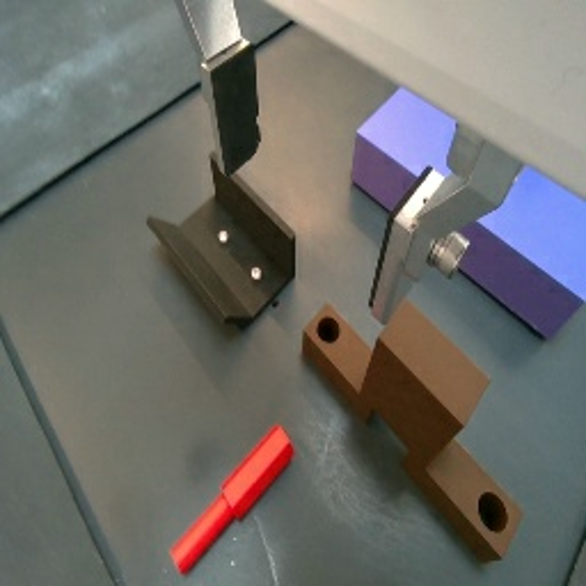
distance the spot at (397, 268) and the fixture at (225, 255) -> about 26.5 cm
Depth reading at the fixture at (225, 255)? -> about 36.3 cm
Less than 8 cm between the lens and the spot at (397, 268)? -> no
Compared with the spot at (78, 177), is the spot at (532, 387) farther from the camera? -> no
